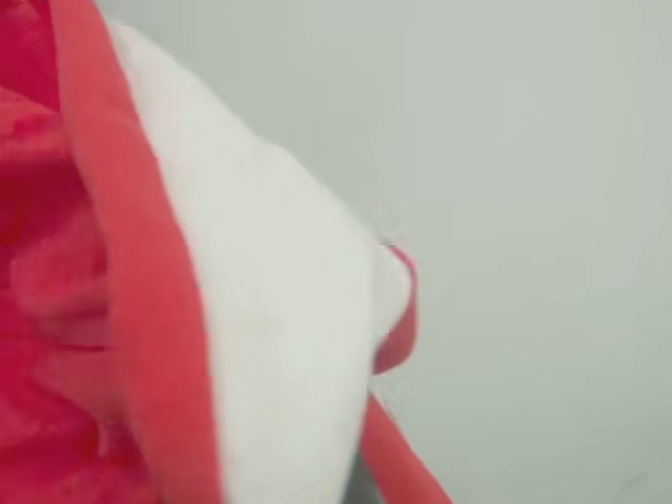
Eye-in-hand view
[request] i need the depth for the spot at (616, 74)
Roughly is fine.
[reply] approx. 67 cm
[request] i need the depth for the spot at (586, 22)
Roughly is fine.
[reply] approx. 68 cm
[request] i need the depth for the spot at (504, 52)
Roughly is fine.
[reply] approx. 72 cm
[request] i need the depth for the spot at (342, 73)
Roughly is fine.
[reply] approx. 80 cm
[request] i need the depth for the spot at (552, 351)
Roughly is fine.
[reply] approx. 74 cm
